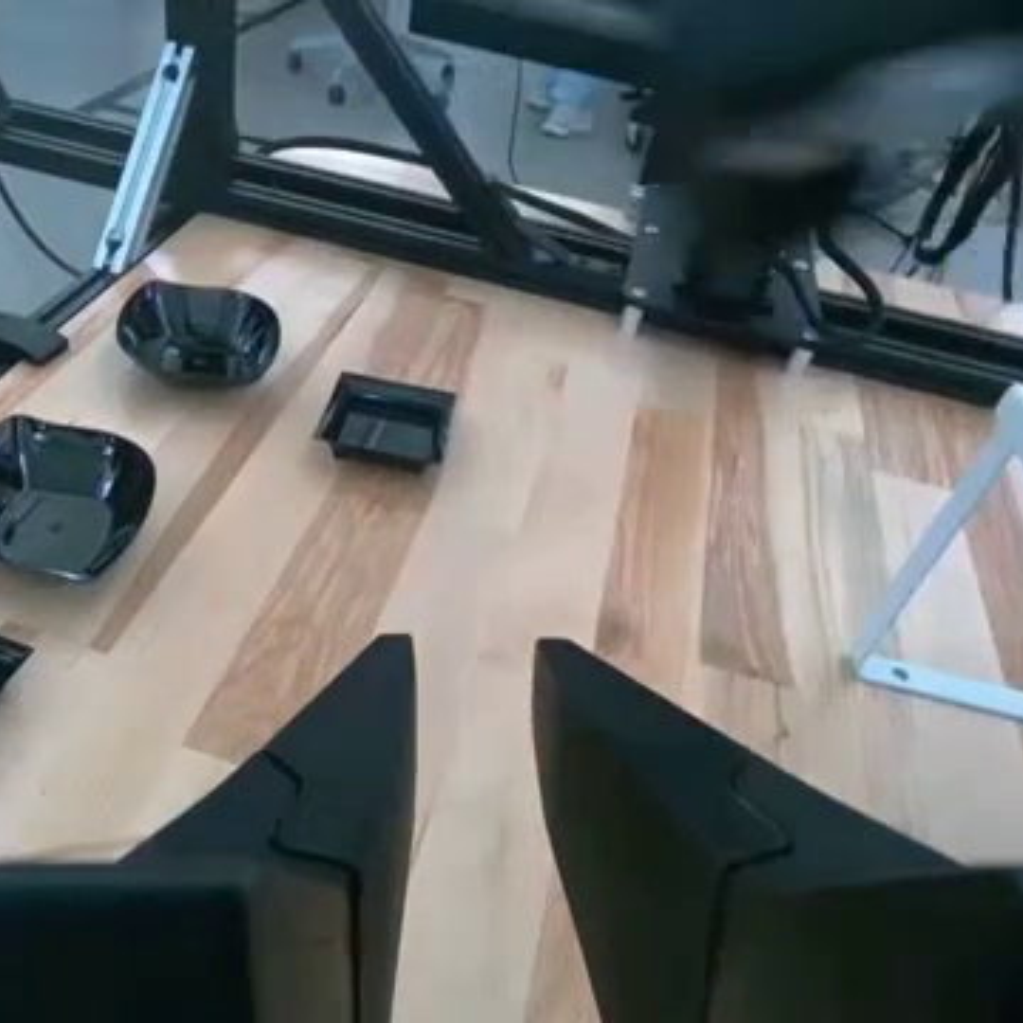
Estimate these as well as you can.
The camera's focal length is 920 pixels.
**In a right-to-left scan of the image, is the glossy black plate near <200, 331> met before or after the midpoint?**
after

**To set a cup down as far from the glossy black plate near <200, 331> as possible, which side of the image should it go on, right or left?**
right

